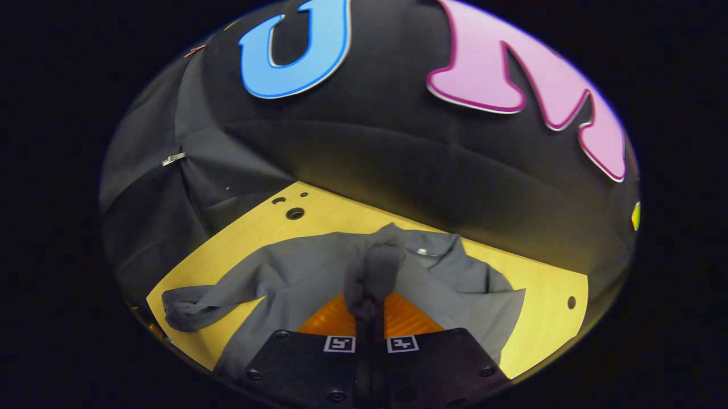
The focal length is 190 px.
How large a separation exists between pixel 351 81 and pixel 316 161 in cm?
25.1

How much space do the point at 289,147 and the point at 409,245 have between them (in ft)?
1.33

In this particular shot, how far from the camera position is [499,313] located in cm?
21.4

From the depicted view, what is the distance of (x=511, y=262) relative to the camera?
1.103 ft

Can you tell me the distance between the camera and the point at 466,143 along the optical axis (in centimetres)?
23.7

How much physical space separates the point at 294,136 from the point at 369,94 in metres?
0.23

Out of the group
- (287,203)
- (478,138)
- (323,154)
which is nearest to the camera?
(478,138)

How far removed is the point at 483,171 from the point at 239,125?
64.9 centimetres

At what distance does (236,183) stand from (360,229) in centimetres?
46.6

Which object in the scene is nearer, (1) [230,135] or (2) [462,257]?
(2) [462,257]

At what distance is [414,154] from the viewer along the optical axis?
0.30 meters

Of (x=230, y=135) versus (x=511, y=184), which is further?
(x=230, y=135)

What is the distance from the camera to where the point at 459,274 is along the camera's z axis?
311 mm

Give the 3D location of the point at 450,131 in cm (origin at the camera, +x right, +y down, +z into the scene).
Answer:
(13.2, -13.6, 23.5)

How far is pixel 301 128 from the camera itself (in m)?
0.35

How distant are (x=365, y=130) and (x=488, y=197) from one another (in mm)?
276

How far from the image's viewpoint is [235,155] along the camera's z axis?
0.46 metres

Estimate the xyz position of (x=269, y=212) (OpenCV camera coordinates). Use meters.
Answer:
(-0.284, 0.012, 0.485)

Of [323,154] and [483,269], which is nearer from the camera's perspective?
[483,269]

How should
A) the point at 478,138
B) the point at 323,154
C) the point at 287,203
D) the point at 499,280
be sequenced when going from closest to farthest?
the point at 478,138 → the point at 499,280 → the point at 323,154 → the point at 287,203

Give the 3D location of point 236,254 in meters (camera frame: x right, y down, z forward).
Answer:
(-0.309, 0.123, 0.345)

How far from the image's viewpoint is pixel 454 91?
17.7 centimetres

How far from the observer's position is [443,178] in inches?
12.40
